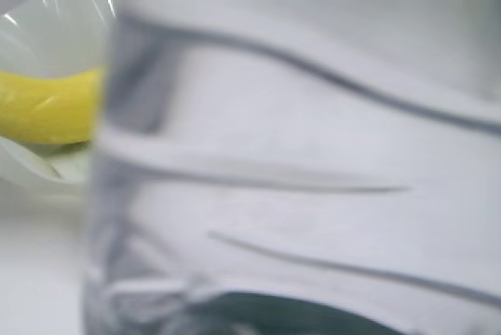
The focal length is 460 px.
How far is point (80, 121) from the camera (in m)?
0.249
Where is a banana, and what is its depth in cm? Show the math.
Pixel: (20, 107)
Edges: (32, 143), (35, 79)
Apparent size = sqrt((35 - 32)^2 + (143 - 79)^2) = 64 px
Physical size: about 3.3 cm
Distance = focal length * physical size / apparent size = 460 * 3.3 / 64 = 23.7 cm
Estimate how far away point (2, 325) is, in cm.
17.5
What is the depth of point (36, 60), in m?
0.292
